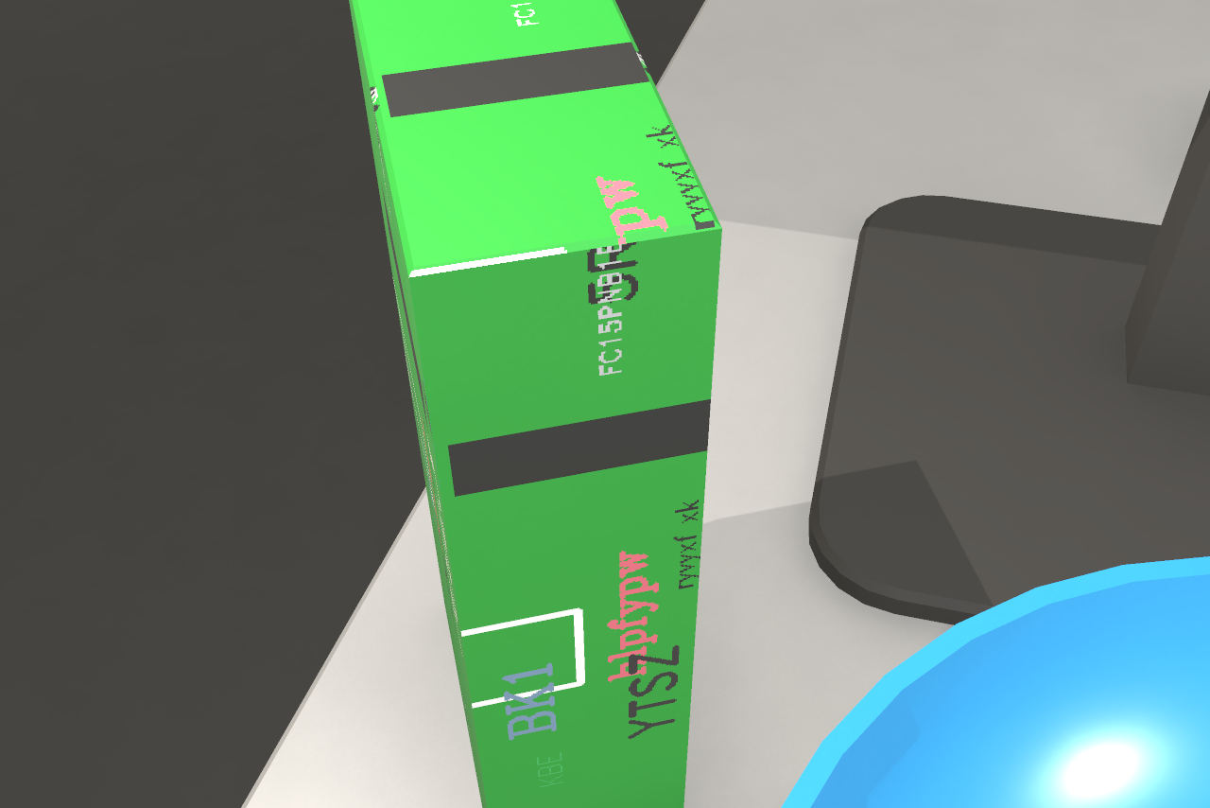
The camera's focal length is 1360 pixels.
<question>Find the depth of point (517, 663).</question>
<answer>22.3 centimetres</answer>
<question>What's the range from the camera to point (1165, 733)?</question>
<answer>19.3 centimetres</answer>
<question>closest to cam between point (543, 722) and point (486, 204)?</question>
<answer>point (486, 204)</answer>
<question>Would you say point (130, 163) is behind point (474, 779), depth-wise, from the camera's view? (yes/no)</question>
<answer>yes</answer>
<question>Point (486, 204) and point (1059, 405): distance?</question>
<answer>26.2 centimetres</answer>
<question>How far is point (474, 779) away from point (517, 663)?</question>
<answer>10.7 centimetres</answer>
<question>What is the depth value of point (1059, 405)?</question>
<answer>38.8 centimetres</answer>
